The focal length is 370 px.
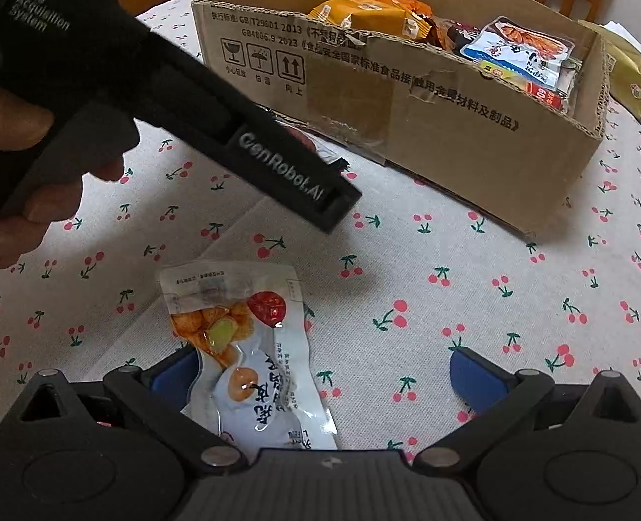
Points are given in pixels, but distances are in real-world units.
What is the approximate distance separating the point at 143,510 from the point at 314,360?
116 millimetres

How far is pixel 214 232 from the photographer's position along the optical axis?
188 millimetres

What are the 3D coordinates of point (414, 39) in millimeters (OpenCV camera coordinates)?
(74, -175, 250)

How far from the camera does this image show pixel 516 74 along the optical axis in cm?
19.1

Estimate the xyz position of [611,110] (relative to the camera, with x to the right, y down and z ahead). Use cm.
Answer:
(30.1, -15.7, 27.3)

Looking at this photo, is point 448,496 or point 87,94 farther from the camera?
point 87,94

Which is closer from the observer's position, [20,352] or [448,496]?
[448,496]

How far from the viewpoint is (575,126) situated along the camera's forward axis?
11.8 centimetres

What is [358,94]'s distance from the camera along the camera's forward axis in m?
0.182

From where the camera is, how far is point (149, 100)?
0.087 meters

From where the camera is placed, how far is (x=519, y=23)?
275 mm

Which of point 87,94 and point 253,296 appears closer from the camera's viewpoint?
point 87,94

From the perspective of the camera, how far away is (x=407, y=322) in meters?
0.162

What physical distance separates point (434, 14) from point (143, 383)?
41.8cm

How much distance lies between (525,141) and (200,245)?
16.5 centimetres

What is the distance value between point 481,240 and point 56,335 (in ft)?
0.760

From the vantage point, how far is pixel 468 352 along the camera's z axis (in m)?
0.124
